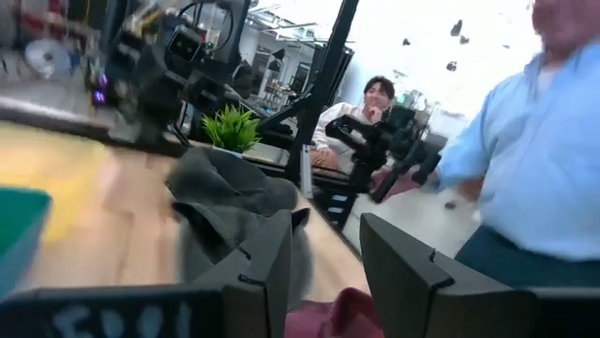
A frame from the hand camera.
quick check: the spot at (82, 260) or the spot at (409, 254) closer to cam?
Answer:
the spot at (409, 254)
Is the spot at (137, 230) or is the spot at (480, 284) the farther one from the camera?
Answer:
the spot at (137, 230)
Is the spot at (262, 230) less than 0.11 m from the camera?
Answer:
yes
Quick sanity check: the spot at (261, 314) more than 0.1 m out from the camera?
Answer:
no
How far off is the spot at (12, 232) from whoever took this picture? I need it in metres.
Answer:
0.278 m
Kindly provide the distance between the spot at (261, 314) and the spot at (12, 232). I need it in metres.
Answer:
0.343 m
